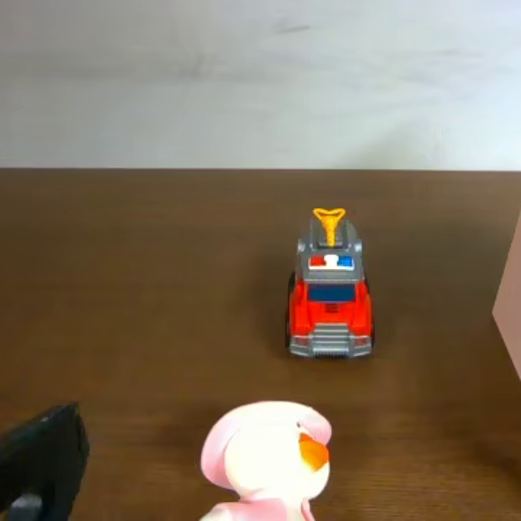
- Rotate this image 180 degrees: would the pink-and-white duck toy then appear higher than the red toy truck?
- Yes.
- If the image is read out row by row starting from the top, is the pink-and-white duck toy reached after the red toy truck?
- Yes.
